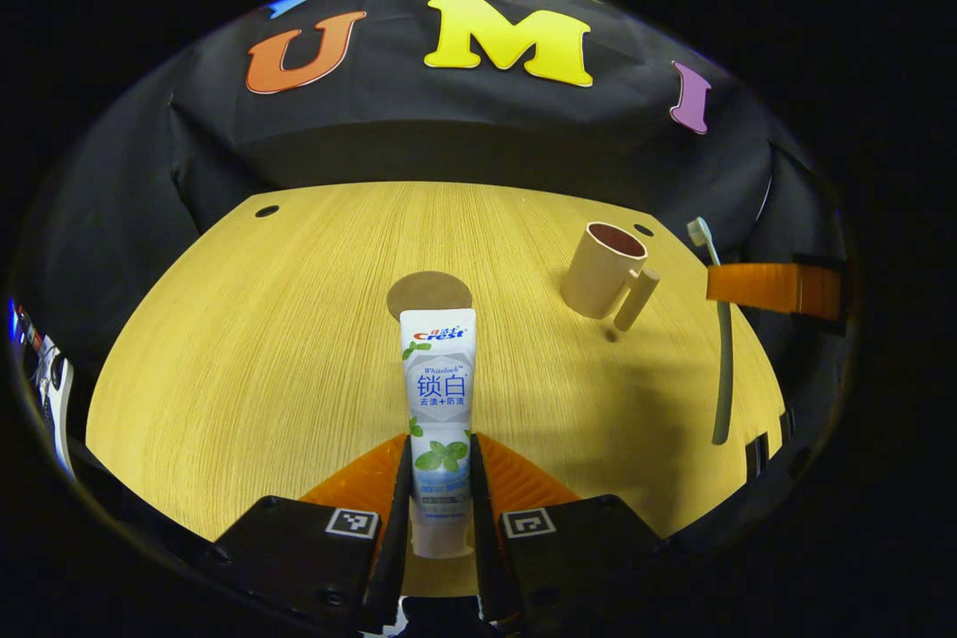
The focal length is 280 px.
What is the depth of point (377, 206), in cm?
44.9
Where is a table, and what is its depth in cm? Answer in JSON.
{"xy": [253, 354], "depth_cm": 23.7}
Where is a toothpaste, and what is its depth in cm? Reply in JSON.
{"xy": [439, 391], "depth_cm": 12.2}
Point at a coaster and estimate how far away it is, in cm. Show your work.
Position in the image: (428, 293)
Edges: (386, 299), (466, 286)
Apparent size = sqrt((466 - 386)**2 + (299 - 286)**2) = 81 px
True size ~ 8.9 cm
Distance = focal length * true size / apparent size = 280 * 8.9 / 81 = 30.8 cm
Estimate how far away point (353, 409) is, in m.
0.211
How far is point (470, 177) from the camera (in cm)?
53.5
